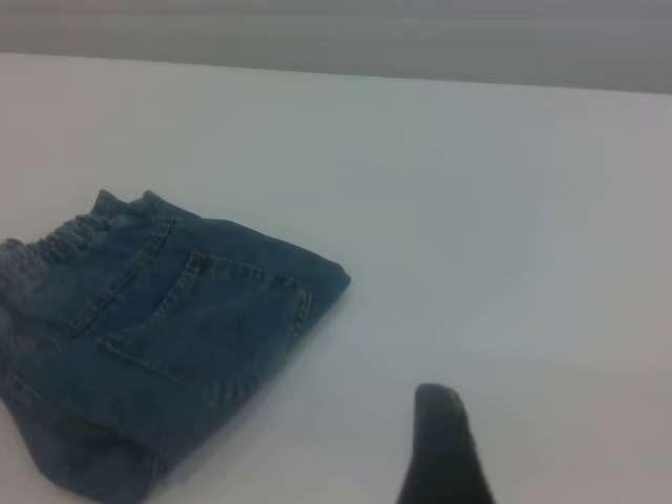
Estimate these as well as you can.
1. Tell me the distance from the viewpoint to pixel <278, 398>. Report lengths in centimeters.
47.5 centimeters
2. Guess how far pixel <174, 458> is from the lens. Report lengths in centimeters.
44.0 centimeters
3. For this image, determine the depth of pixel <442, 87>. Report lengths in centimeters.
71.4 centimeters
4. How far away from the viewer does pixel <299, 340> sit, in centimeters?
50.3 centimeters
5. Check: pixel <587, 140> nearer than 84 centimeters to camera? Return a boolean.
True
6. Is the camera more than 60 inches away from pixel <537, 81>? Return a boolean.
False
